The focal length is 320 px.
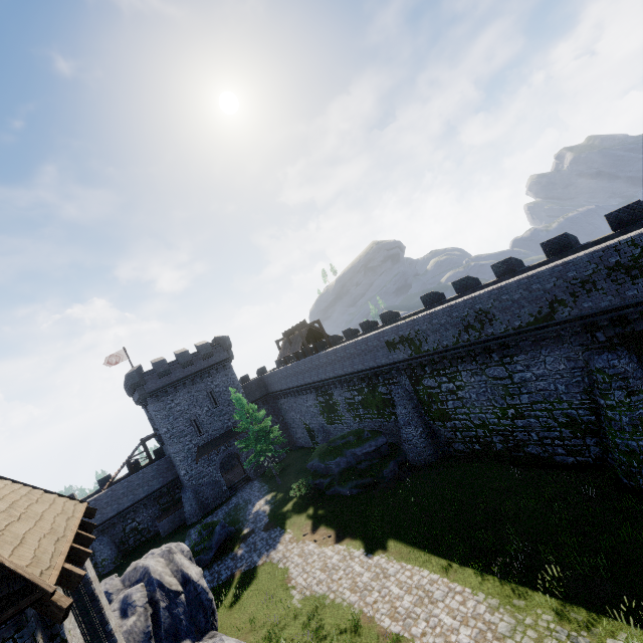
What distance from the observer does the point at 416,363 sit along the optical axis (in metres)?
22.9

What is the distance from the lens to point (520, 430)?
1891 cm

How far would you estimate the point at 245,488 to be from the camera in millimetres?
35812

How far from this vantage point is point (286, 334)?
39344mm

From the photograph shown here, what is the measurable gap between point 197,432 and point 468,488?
93.8 feet

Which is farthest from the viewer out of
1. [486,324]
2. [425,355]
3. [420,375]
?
[420,375]

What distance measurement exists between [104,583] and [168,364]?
25204 mm

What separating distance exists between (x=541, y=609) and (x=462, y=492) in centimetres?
774

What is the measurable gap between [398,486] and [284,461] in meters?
19.3

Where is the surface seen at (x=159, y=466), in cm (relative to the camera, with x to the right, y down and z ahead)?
(-1825, 1633, 3616)

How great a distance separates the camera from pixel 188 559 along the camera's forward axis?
14.5 m

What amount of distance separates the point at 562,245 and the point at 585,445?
34.8 ft

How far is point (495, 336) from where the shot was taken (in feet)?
57.7

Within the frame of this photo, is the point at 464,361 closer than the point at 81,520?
No

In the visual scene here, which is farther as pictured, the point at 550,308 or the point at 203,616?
the point at 550,308

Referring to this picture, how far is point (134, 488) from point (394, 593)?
3142 centimetres

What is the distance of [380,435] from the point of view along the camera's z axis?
2628 cm

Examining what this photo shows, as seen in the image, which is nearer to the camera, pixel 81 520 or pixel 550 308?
pixel 81 520

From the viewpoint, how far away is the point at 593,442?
16.2m

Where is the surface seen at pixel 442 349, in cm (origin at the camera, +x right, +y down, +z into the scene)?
(771, 176, 2047)

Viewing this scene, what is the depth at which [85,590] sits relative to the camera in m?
8.65

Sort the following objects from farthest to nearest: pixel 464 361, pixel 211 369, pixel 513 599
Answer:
pixel 211 369
pixel 464 361
pixel 513 599

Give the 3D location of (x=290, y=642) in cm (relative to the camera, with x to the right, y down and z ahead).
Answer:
(-121, 1264, 1266)
